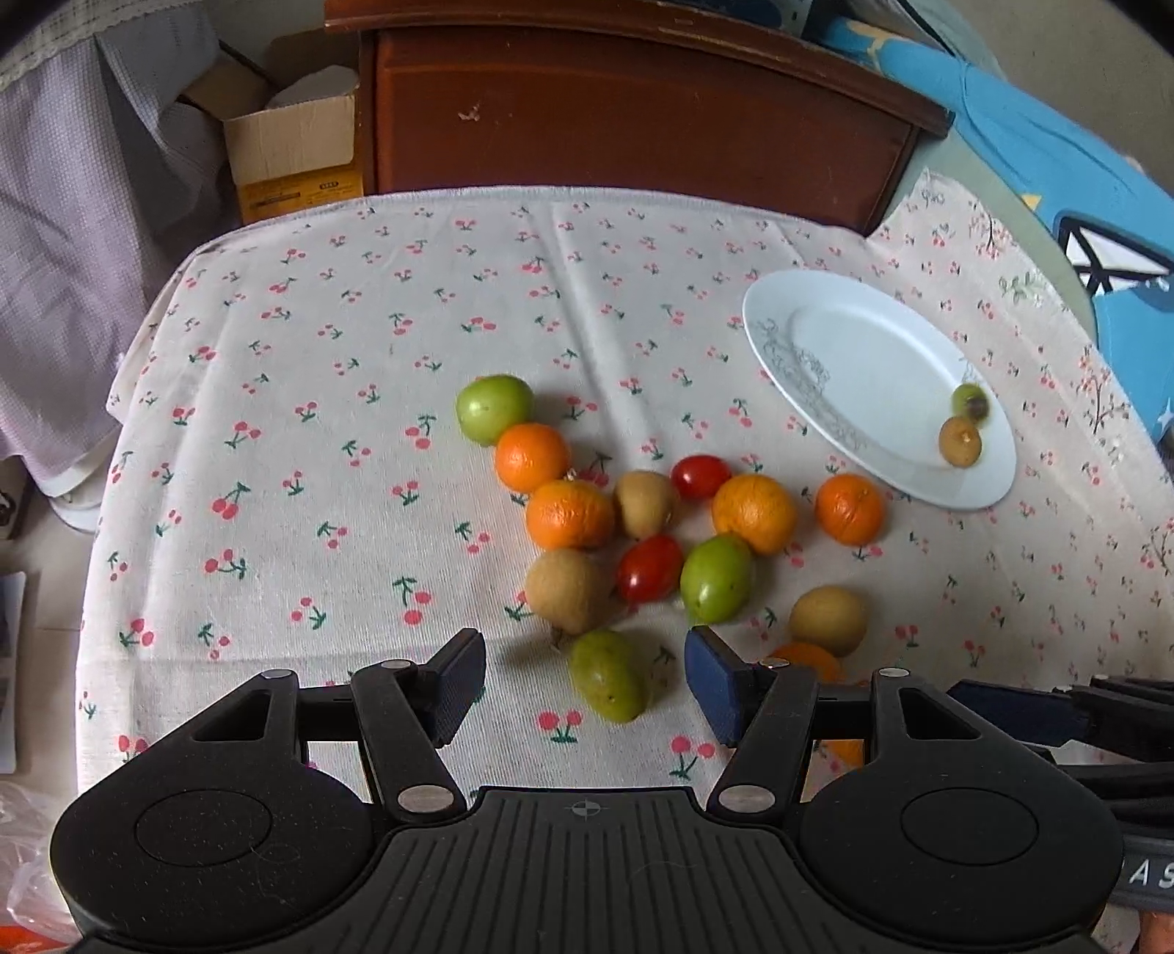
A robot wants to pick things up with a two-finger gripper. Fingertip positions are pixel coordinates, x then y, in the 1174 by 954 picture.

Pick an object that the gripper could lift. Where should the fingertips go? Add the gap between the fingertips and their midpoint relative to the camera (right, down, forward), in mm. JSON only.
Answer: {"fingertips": [[539, 693], [668, 674]], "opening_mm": 44, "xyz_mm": [5, 57, 171]}

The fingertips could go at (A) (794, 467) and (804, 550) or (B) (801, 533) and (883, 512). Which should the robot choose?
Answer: B

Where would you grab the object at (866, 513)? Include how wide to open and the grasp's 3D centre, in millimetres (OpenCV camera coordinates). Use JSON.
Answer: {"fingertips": [[798, 476], [883, 560]], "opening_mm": 55, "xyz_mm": [112, 5, 226]}

